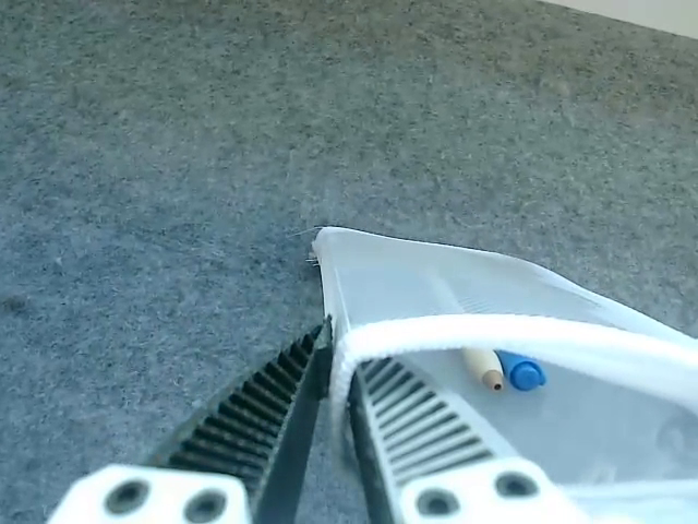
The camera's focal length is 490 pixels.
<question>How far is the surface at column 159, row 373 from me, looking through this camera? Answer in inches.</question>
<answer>10.3in.</answer>
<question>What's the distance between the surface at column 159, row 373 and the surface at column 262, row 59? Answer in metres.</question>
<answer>0.234m.</answer>
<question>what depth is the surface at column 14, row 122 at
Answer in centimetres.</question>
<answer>32.1cm.</answer>
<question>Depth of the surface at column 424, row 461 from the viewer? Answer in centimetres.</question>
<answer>8.4cm.</answer>
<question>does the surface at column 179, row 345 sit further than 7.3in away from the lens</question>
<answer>Yes.</answer>
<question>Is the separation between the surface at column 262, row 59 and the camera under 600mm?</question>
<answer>Yes.</answer>
